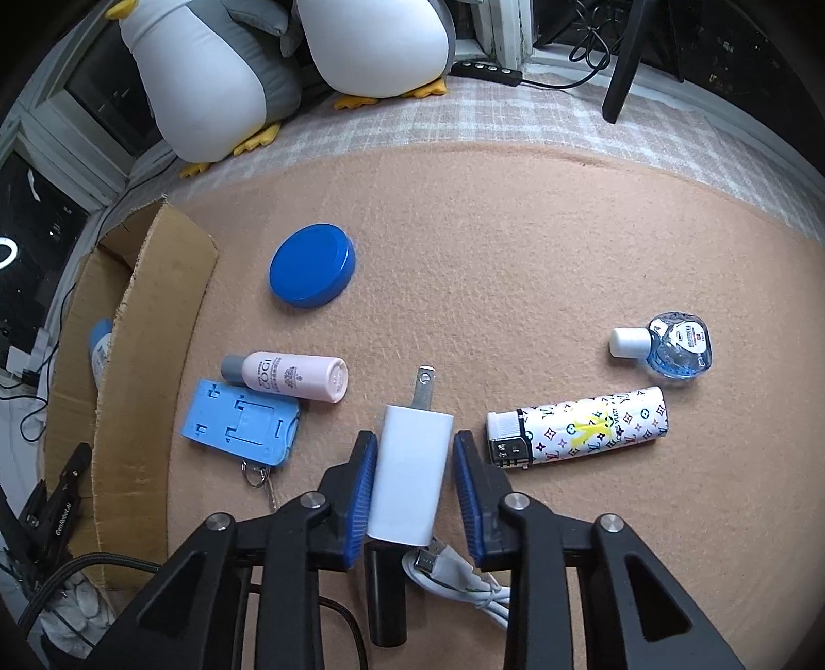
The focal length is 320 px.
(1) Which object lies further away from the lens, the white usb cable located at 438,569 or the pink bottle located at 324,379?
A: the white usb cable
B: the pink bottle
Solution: B
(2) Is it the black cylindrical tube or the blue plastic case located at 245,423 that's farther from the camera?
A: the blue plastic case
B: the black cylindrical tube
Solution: A
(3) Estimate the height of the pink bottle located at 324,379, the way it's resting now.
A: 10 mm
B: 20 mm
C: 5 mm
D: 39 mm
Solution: B
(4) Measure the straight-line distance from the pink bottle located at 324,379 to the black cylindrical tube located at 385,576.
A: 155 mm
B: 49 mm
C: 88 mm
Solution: C
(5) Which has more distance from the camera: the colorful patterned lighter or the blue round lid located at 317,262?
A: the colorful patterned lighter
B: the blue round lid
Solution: B
